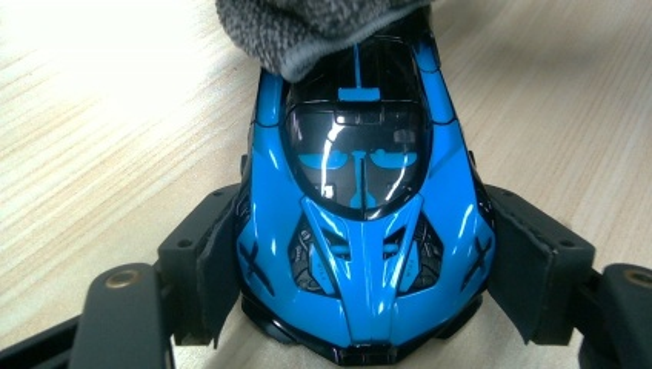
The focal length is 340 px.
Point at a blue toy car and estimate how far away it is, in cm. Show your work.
Position in the image: (365, 242)
Endpoints: (235, 246), (472, 164)
Apparent span = sqrt((472 - 235)^2 + (246 - 164)^2) = 251 px
Real span: about 6.0 cm
Depth = focal length * real span / apparent span = 340 * 6.0 / 251 = 8.1 cm
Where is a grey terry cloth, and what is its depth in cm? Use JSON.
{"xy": [286, 31], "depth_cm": 8.4}
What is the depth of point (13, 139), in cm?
12.8
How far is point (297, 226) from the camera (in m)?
0.08
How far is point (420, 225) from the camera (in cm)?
7.8
